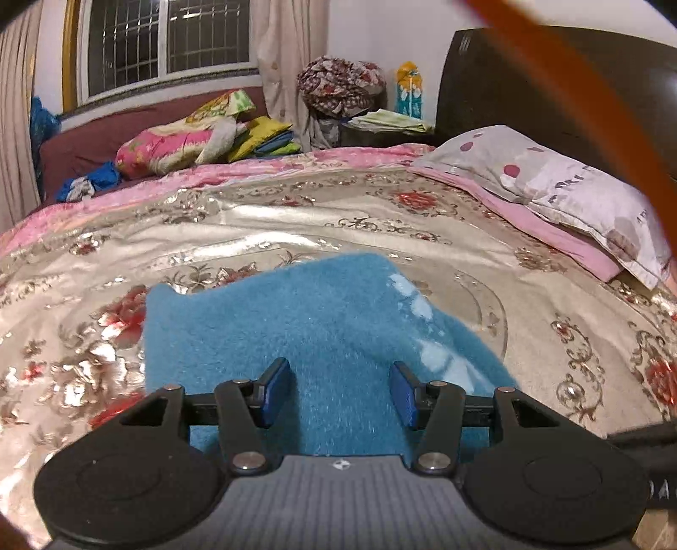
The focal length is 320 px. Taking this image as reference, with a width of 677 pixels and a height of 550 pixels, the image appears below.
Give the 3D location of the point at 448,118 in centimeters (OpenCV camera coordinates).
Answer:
(48.0, -76.6, 115.6)

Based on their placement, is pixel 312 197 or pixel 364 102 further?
pixel 364 102

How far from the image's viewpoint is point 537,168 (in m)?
0.550

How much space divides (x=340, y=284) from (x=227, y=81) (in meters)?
2.016

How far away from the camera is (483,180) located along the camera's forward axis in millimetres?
640

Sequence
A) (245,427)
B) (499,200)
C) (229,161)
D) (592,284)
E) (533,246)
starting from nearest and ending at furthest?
(245,427)
(592,284)
(533,246)
(499,200)
(229,161)

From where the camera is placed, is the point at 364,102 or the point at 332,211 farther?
the point at 364,102

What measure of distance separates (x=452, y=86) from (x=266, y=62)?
113.2 cm

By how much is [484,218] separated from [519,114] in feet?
2.104

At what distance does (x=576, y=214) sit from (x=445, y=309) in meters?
0.369

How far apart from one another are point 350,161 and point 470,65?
753mm

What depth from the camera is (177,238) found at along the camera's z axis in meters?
0.463

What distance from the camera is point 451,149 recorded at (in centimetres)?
73.1

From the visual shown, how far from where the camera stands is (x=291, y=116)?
172.5 cm

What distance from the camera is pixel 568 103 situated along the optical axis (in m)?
0.668

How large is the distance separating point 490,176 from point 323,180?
0.395 meters

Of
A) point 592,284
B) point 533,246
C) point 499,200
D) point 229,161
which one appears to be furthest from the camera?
point 229,161

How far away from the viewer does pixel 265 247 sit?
1.451ft

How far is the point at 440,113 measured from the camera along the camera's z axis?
1190mm

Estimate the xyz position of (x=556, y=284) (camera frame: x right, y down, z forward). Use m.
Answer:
(0.316, -0.015, 0.377)

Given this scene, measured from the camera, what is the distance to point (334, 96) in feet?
4.998

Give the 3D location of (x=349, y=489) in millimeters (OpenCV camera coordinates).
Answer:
(2, 37, 52)

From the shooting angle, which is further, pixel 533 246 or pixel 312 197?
pixel 312 197
